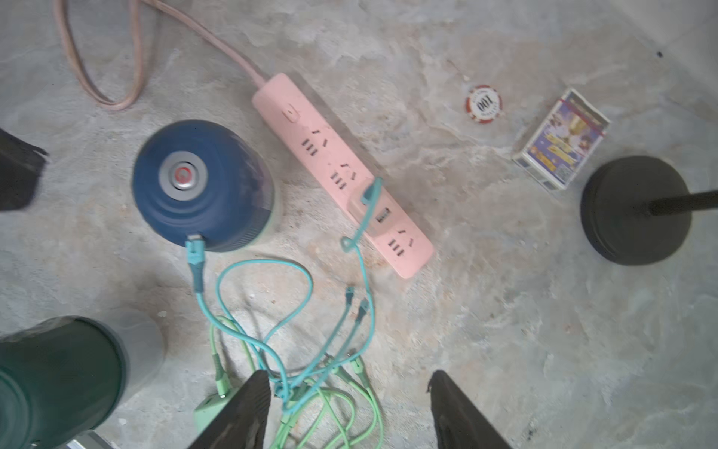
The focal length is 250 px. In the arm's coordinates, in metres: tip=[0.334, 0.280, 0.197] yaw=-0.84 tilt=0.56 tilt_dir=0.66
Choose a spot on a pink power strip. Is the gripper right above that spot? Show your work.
Pink power strip: pixel (280, 101)
Spot straight below the gripper: (342, 305)
Offset right in the picture ≈ -0.064 m
Offset up in the picture ≈ 0.193 m
Picture right, in the arm's axes = (cos(yaw), sin(yaw)) = (cos(-0.84), sin(-0.84)) = (0.667, -0.745)
Picture up, in the arm's axes = (-sin(yaw), cos(yaw)) = (0.745, 0.667)
Move = offset right × picture right + offset up × picture up = -0.064 × (0.667, -0.745) + 0.193 × (0.745, 0.667) = (0.101, 0.176) m
New position = tip + move = (0.334, 0.280) + (0.101, 0.176) = (0.435, 0.456) m
Length of the move = √(0.101² + 0.176²) = 0.203 m
Lined up (within 0.02 m)? 0.203 ≥ 0.02, so no
